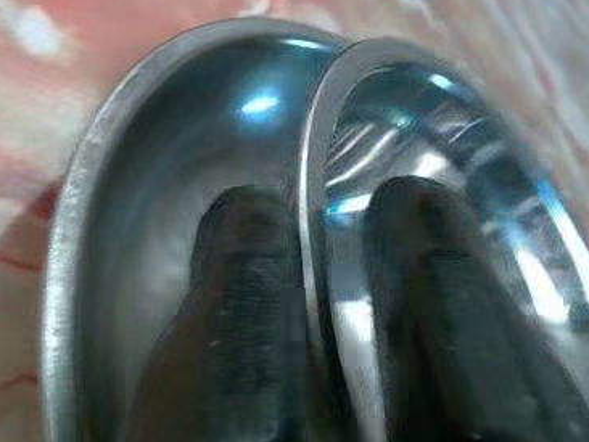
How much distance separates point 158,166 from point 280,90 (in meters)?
0.042

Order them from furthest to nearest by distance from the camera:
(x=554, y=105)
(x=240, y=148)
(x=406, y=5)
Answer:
(x=554, y=105), (x=406, y=5), (x=240, y=148)

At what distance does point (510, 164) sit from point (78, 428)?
0.501 ft

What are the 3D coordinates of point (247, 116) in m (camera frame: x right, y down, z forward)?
(-0.013, -0.028, 0.173)

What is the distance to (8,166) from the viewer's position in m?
0.139

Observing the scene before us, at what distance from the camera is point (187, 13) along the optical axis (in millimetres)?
205

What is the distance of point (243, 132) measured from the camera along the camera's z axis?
0.566 feet

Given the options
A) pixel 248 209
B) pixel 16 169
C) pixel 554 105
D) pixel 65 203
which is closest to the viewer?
pixel 248 209

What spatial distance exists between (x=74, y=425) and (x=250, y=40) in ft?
0.357

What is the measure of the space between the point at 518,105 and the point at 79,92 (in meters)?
0.278

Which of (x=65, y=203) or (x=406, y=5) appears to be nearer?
(x=65, y=203)

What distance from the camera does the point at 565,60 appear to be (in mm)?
479

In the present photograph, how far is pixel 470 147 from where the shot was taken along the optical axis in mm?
198

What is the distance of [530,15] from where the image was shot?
0.471 metres

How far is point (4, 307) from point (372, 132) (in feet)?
0.322

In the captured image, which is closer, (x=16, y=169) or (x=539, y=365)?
(x=539, y=365)

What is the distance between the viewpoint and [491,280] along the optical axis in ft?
0.240

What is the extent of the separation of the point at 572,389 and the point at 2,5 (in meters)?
0.156

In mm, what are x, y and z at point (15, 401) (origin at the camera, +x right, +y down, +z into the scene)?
(-50, 32, 117)

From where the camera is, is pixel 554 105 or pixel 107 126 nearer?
pixel 107 126

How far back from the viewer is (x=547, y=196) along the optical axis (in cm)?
20.8

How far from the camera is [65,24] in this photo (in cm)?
16.9

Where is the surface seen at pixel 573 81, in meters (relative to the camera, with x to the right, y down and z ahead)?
(0.202, -0.102, 0.464)
